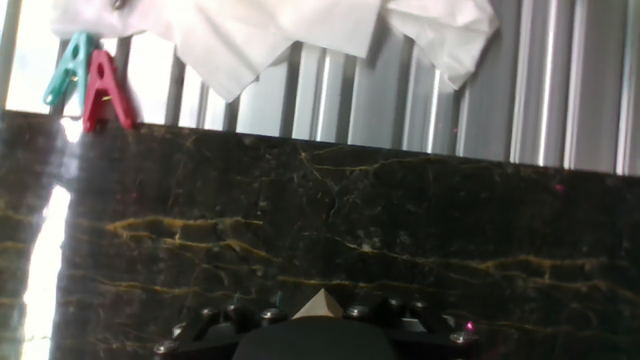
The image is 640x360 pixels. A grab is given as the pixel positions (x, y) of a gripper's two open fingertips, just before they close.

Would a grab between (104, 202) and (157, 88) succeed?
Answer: No

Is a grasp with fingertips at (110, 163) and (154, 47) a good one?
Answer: No

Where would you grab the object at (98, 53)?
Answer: [[44, 63], [158, 117]]

